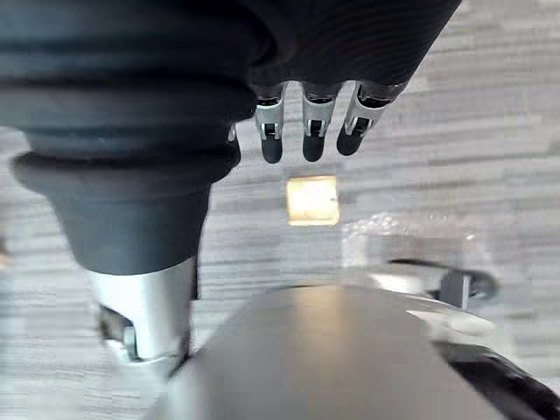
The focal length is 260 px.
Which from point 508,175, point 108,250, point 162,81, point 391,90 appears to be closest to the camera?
point 162,81

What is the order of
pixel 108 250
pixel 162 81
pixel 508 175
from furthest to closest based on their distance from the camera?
1. pixel 508 175
2. pixel 108 250
3. pixel 162 81

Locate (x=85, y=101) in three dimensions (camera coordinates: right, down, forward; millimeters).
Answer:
(-30, -19, 42)

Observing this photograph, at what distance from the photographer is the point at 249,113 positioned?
64 millimetres

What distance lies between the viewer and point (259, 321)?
0.12m

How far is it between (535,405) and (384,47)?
12.2 cm

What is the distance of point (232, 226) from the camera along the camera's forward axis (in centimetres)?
62.6

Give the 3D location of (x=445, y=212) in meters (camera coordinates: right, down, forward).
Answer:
(0.347, -0.013, 0.527)

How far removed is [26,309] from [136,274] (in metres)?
0.87

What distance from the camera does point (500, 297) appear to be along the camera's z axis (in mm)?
484

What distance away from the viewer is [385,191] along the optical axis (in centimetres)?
55.8

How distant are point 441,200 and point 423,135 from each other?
0.15m

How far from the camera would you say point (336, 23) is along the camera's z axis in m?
0.06

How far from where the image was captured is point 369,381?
84 millimetres

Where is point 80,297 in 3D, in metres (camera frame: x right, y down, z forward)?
(-0.476, 0.196, 0.655)

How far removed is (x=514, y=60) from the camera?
0.54 meters

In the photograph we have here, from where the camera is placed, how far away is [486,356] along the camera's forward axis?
0.11 meters

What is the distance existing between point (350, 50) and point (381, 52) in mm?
10

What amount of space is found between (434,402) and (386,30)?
0.10 meters

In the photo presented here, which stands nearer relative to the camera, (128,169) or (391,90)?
(128,169)

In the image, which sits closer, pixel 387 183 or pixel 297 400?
pixel 297 400

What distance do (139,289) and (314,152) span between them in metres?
0.15

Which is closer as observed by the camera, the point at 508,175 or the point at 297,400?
the point at 297,400
